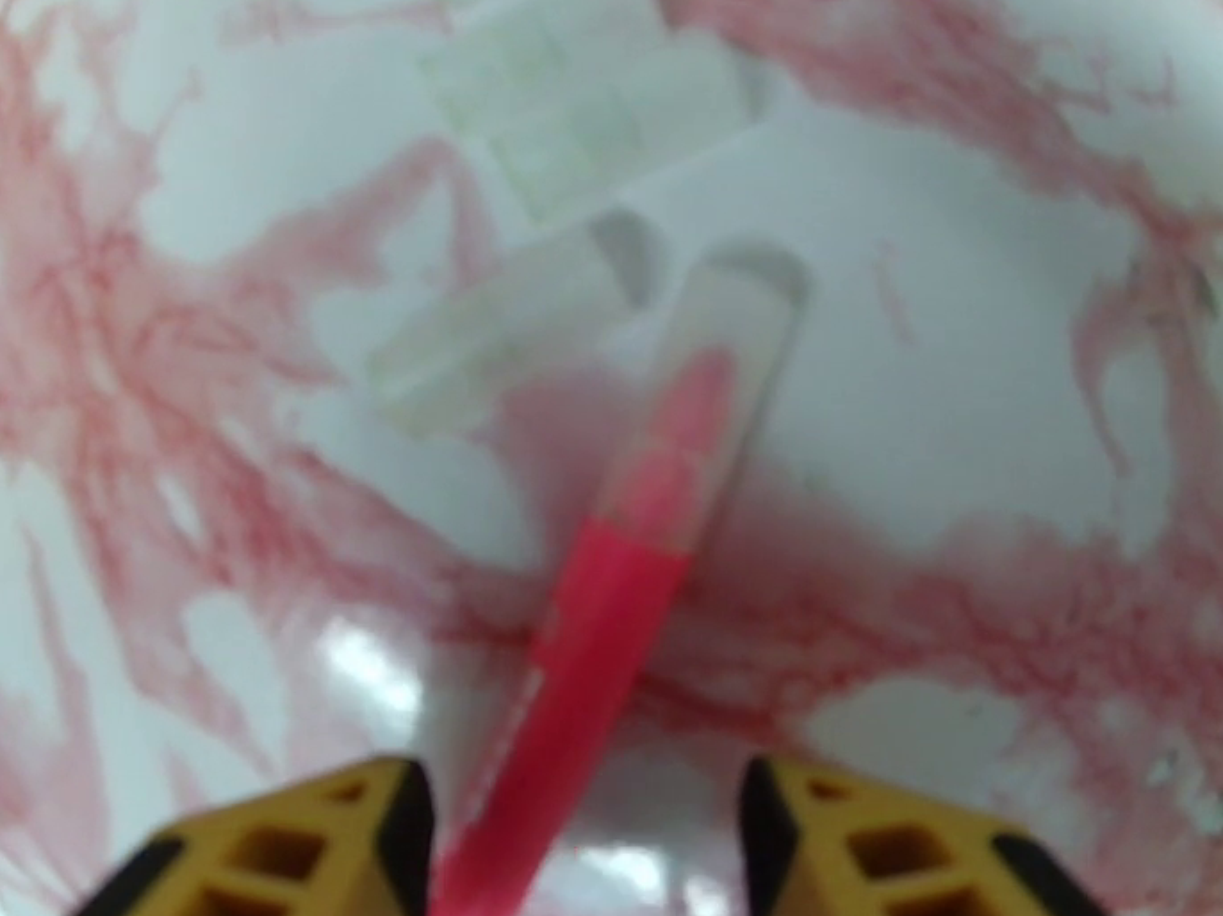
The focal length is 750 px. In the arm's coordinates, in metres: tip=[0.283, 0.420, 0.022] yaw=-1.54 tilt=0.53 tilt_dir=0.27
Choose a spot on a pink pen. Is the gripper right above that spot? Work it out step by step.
Pink pen: pixel (722, 346)
Where the gripper would land: (621, 760)
Error right in the image ≈ 0.014 m
Error up in the image ≈ 0.062 m
Image right, in the arm's axes = (cos(yaw), sin(yaw)) = (cos(-1.54), sin(-1.54)) = (0.031, -1.000)
Image up, in the arm's axes = (-sin(yaw), cos(yaw)) = (1.000, 0.031)
Move = error right · image right + error up · image up = 0.014 · (0.031, -1.000) + 0.062 · (1.000, 0.031) = (0.062, -0.012) m
Goal = tip + move = (0.283, 0.420) + (0.062, -0.012) = (0.345, 0.408) m
Length of the move = √(0.062² + (-0.012)²) = 0.063 m
Lined up (within 0.02 m)? 0.063 ≥ 0.02, so no
